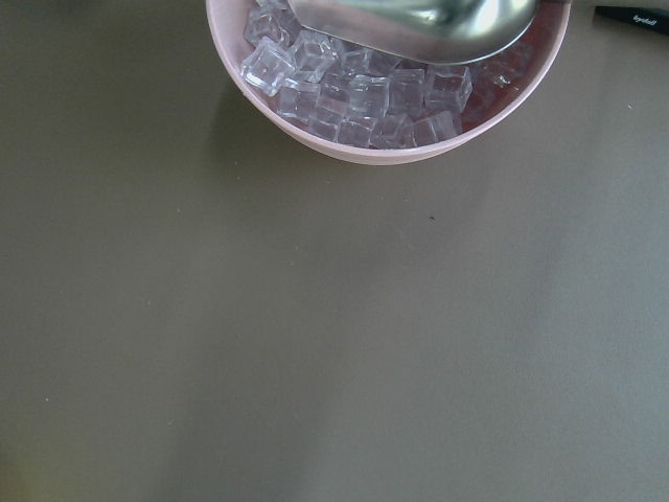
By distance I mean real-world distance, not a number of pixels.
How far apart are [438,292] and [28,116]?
1.079 feet

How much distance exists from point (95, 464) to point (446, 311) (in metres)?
0.258

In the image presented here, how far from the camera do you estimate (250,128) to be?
354mm

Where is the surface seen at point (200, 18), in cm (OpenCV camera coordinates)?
(-10.4, -17.7, 36.9)

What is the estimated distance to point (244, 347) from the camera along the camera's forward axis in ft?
1.085

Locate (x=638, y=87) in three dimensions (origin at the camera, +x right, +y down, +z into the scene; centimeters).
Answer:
(21.9, -11.7, 34.8)

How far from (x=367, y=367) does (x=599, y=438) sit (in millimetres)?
157

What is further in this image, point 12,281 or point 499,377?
point 12,281

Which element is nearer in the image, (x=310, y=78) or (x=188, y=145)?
(x=310, y=78)

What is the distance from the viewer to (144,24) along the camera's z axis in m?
0.370

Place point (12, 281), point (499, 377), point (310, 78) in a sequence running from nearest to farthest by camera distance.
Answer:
point (310, 78)
point (499, 377)
point (12, 281)

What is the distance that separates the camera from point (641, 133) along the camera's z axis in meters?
0.343

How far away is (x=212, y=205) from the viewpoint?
1.137 ft

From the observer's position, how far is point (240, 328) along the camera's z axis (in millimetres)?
333

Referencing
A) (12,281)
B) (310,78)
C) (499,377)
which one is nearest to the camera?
(310,78)

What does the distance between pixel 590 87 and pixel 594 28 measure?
0.047 metres

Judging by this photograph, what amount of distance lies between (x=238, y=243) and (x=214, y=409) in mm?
114

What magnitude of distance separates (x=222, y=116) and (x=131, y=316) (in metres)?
0.157

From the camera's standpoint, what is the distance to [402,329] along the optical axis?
329 millimetres

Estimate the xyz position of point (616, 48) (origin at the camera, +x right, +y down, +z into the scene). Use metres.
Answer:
(0.206, -0.147, 0.353)

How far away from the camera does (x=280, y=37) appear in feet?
0.977

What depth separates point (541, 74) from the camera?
0.250 m
